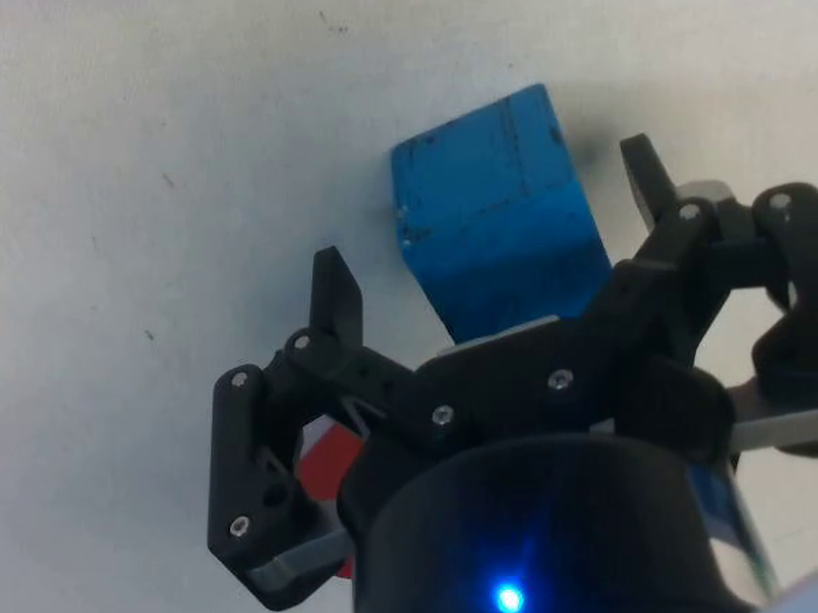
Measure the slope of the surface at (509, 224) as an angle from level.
7°.
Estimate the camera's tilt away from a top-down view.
44°.
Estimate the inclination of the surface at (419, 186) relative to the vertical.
1°.
